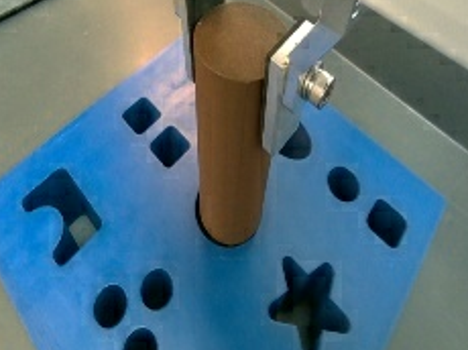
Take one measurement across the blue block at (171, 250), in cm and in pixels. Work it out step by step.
Actual size ≈ 25.0 cm
Edges: (3, 179), (387, 341)
Apparent size = sqrt((387 - 3)^2 + (341 - 179)^2) = 417 px
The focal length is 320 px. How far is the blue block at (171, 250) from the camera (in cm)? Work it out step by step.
Distance = focal length * actual size / apparent size = 320 * 25.0 / 417 = 19.2 cm
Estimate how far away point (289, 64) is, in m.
0.105
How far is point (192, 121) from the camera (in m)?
0.242
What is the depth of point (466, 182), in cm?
28.9
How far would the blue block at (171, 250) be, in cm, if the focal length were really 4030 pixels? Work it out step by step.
Distance = focal length * actual size / apparent size = 4030 * 25.0 / 417 = 241.6 cm
